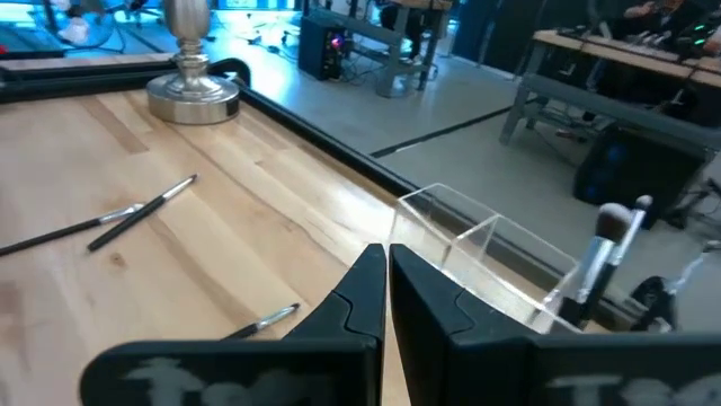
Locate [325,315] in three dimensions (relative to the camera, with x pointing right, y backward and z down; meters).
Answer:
(-0.006, -0.065, 0.021)

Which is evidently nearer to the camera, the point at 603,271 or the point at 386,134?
the point at 603,271

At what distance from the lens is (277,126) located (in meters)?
0.547

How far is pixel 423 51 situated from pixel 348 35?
2.526ft

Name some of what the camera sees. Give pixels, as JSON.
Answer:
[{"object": "clear holder", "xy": [473, 239]}]

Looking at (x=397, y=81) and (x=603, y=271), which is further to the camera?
(x=397, y=81)

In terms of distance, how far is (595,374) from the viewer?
0.114 feet

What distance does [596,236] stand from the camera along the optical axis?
24.6cm

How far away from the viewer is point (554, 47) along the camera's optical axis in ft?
8.343

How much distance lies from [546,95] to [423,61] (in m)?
1.440

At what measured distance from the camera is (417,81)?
3.921 meters

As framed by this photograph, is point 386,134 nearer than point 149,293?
No

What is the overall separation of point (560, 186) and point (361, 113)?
5.047ft

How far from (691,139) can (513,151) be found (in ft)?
3.307

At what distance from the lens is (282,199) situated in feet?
1.309

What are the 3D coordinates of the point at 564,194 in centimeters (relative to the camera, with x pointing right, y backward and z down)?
(131.6, -231.3, -3.2)

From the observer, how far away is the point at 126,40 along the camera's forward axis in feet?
11.271

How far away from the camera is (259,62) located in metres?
3.614
